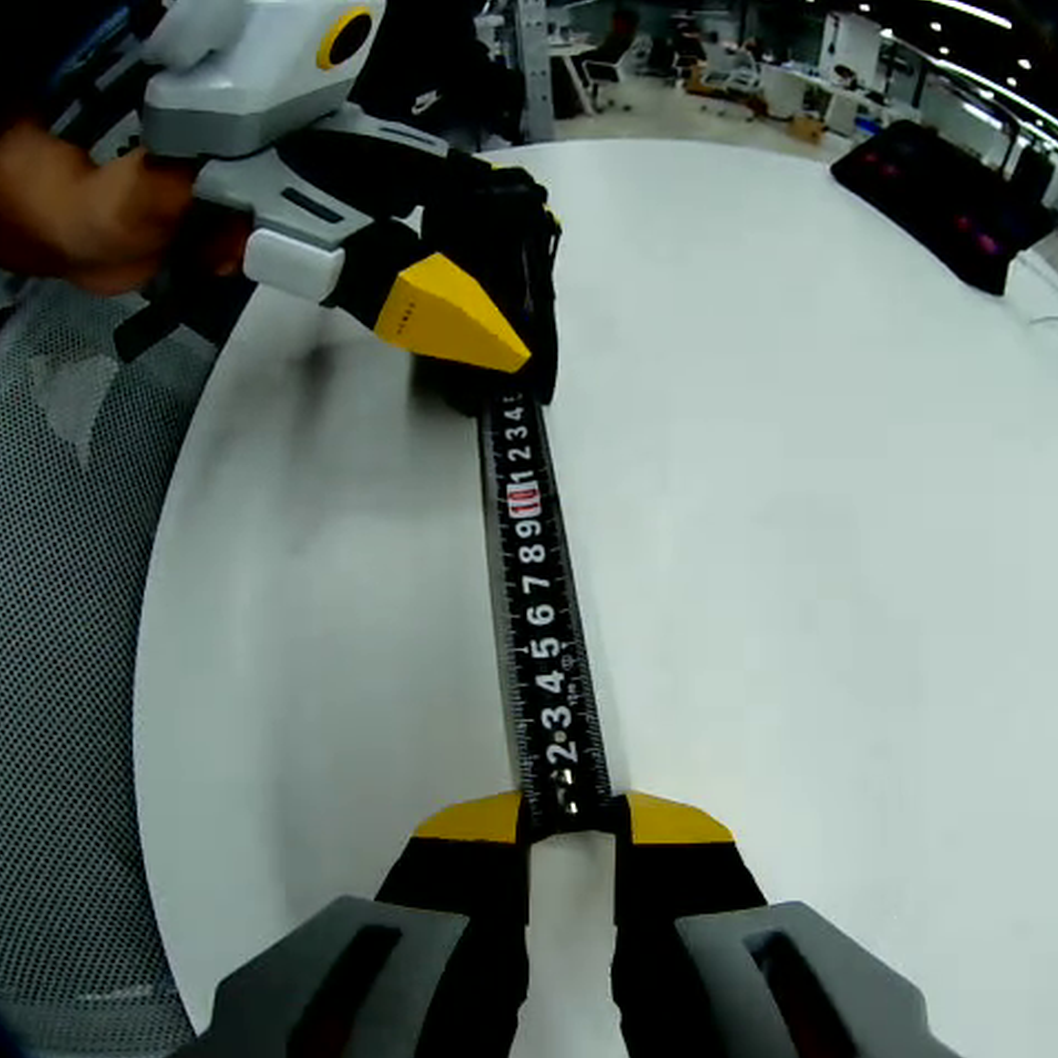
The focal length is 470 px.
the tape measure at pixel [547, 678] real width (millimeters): 22
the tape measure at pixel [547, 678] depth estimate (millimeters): 122
